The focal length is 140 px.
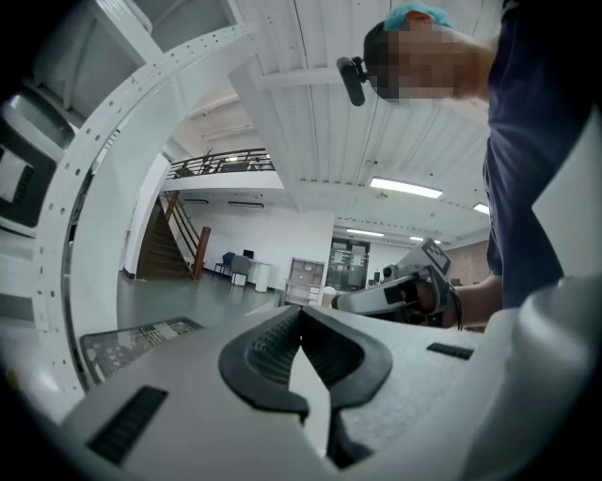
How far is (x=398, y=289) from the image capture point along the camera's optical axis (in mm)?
160

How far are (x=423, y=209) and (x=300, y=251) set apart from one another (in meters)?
3.405

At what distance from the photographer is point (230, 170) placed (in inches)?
130.82

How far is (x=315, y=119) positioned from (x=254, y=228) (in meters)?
3.171

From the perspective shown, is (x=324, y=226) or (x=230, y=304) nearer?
(x=230, y=304)

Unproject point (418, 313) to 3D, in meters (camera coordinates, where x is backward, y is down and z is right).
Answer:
(-0.163, 0.113, 0.183)

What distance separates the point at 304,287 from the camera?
344.4cm

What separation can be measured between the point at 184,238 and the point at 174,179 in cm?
212.8

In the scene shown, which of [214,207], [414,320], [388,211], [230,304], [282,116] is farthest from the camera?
[214,207]

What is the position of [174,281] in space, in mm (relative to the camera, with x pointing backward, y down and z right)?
(-2208, 824, -2406)

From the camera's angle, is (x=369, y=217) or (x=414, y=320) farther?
(x=369, y=217)

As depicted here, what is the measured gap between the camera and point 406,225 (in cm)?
396.9

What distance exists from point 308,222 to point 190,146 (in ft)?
16.512

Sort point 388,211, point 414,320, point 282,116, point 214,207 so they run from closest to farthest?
1. point 414,320
2. point 282,116
3. point 388,211
4. point 214,207

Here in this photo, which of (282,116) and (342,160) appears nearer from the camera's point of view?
(282,116)

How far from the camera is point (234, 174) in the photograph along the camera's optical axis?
3.041 meters

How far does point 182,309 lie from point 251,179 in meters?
2.742

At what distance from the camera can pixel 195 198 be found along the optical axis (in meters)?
3.979

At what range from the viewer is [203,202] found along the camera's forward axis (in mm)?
4123

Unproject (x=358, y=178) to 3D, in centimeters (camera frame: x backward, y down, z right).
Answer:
(-241.1, -113.3, 114.5)

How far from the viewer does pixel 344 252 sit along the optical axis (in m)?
5.332

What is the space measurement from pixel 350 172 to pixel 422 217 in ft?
9.200

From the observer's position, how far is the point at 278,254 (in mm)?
3802
